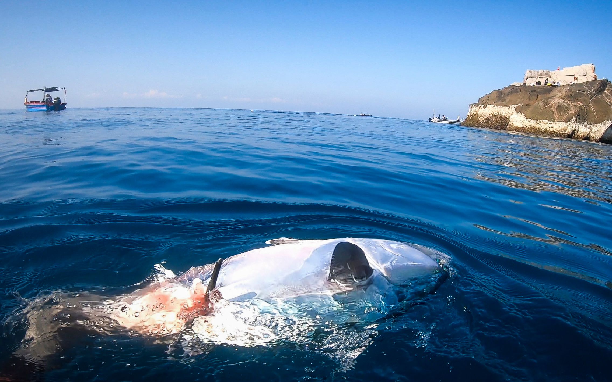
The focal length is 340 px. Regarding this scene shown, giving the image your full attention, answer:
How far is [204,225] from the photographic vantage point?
5.13 meters

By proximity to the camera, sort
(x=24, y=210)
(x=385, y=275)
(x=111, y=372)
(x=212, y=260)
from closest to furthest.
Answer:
(x=111, y=372) → (x=385, y=275) → (x=212, y=260) → (x=24, y=210)

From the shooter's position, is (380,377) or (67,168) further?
(67,168)

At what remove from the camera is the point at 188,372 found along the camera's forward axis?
2432 millimetres

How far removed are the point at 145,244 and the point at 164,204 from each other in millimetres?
1649

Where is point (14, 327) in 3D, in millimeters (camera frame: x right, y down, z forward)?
(-2328, 1096, 2711)

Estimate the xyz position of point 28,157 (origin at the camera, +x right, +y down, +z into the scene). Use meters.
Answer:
(-8.09, -0.97, 9.90)

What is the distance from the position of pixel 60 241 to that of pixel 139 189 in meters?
2.58

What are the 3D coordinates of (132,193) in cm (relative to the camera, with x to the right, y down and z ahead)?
(-333, 6, 653)

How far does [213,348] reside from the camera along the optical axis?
2.64m

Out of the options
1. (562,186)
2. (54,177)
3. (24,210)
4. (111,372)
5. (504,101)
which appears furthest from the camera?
(504,101)

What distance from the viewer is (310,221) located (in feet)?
17.9

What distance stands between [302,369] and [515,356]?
1.69 metres

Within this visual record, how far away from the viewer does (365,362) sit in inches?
101

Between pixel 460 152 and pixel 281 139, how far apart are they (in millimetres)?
8178

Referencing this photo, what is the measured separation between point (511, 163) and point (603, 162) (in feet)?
16.6

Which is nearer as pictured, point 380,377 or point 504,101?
point 380,377

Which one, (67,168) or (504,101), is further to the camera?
(504,101)

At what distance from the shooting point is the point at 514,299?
343cm

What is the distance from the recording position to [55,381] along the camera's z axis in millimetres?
2289

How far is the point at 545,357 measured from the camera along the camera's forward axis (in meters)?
2.69

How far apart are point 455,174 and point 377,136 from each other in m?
11.0

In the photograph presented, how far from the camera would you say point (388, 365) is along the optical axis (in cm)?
255
